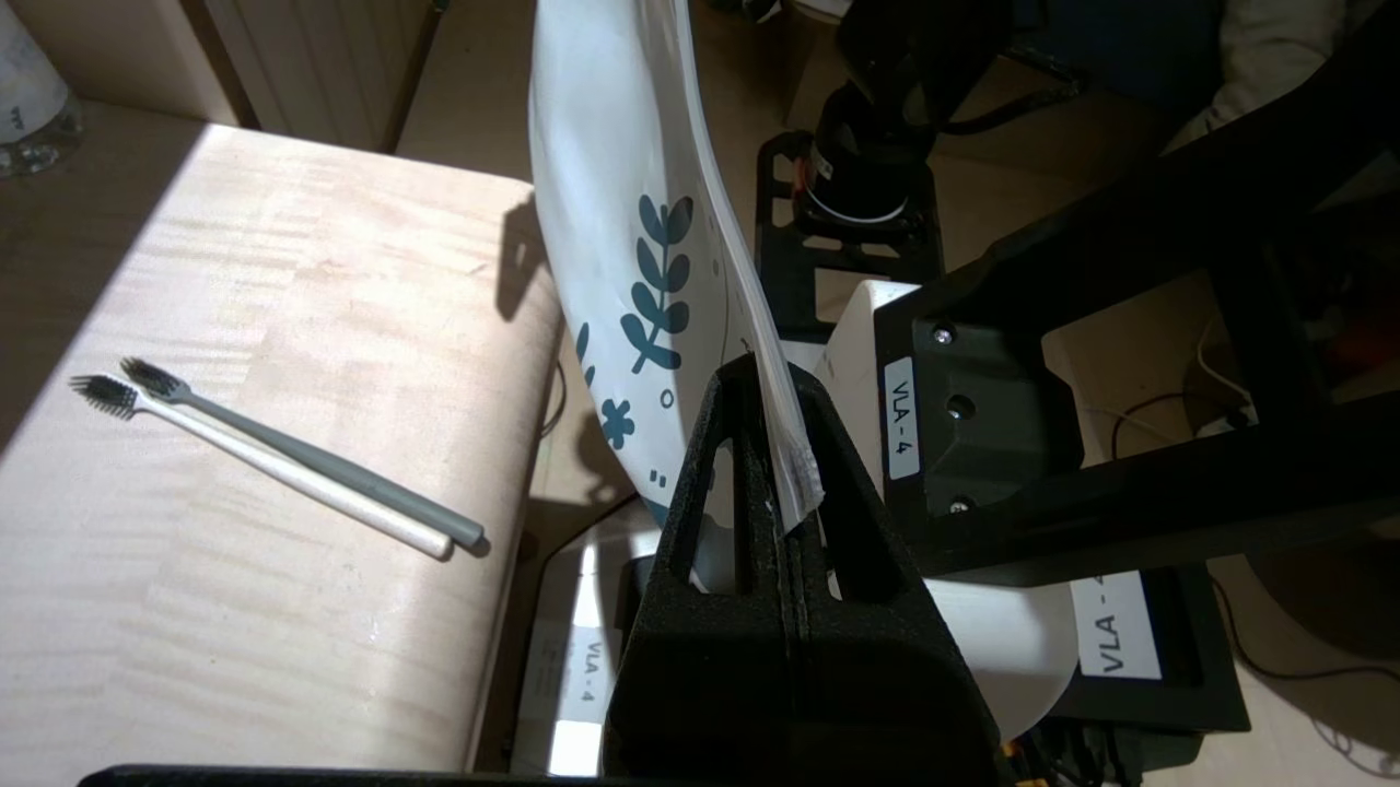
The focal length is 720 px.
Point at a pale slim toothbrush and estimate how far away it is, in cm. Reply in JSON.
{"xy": [109, 395], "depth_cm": 30.7}
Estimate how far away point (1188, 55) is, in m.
1.269
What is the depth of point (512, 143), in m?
1.416
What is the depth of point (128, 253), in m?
0.351
